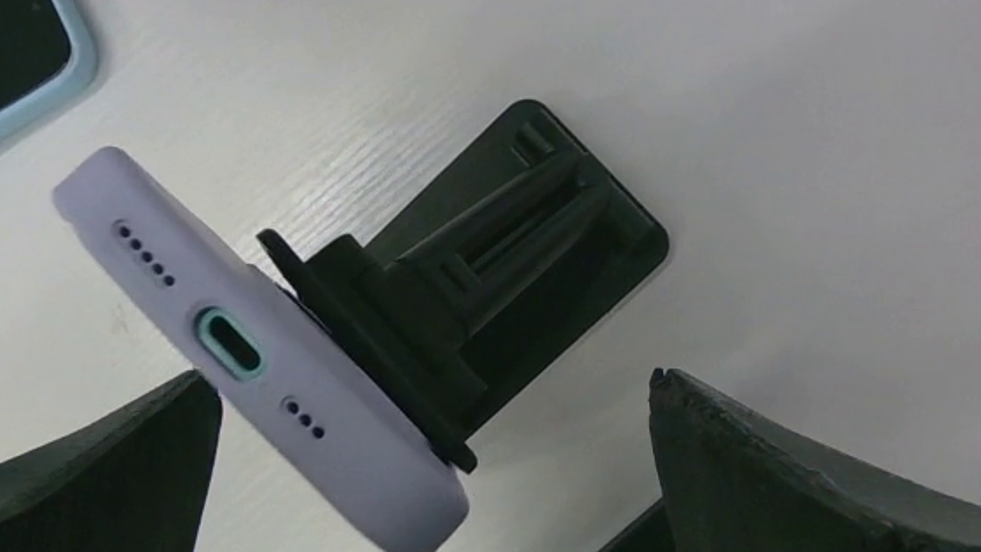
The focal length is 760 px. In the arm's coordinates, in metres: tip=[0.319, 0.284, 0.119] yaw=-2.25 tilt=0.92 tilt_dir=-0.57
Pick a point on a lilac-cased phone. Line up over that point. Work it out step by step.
Lilac-cased phone: at (260, 351)
Going straight down, the gripper lands at: (431, 384)
Error right in the picture ≈ -0.014 m
Error up in the picture ≈ 0.009 m
Picture right, in the arm's axes = (cos(yaw), sin(yaw)) = (cos(-2.25), sin(-2.25)) = (-0.628, -0.778)
Picture up, in the arm's axes = (-sin(yaw), cos(yaw)) = (0.778, -0.628)
Move = error right × picture right + error up × picture up = -0.014 × (-0.628, -0.778) + 0.009 × (0.778, -0.628) = (0.016, 0.005) m
New position = tip + move = (0.319, 0.284) + (0.016, 0.005) = (0.335, 0.289) m
Distance to move = √(0.016² + 0.005²) = 0.017 m
Already lined up (within 0.02 m)? 0.017 < 0.02, so yes
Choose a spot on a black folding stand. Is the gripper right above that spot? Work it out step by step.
Black folding stand: at (524, 252)
Going straight down, the gripper lands at: (431, 384)
Error right in the picture ≈ 0.017 m
Error up in the picture ≈ 0.030 m
Picture right, in the arm's axes = (cos(yaw), sin(yaw)) = (cos(-2.25), sin(-2.25)) = (-0.628, -0.778)
Picture up, in the arm's axes = (-sin(yaw), cos(yaw)) = (0.778, -0.628)
Move = error right × picture right + error up × picture up = 0.017 × (-0.628, -0.778) + 0.030 × (0.778, -0.628) = (0.013, -0.032) m
New position = tip + move = (0.319, 0.284) + (0.013, -0.032) = (0.332, 0.252) m
Distance to move = √(0.013² + (-0.032)²) = 0.035 m
Lined up (within 0.02 m)? 0.035 ≥ 0.02, so no
